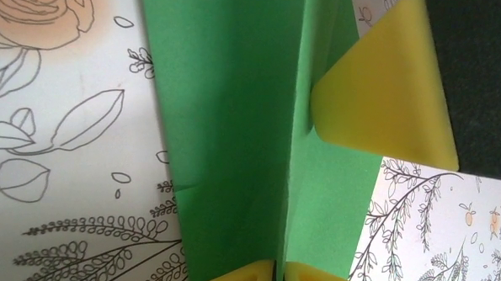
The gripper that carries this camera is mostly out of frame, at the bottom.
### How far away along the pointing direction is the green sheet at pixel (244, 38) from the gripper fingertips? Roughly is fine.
4 centimetres.

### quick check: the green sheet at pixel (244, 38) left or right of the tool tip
Left.

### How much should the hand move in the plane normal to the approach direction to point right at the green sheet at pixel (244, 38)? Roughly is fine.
Left 1 centimetre, then up 6 centimetres.

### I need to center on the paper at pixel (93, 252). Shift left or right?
Left.

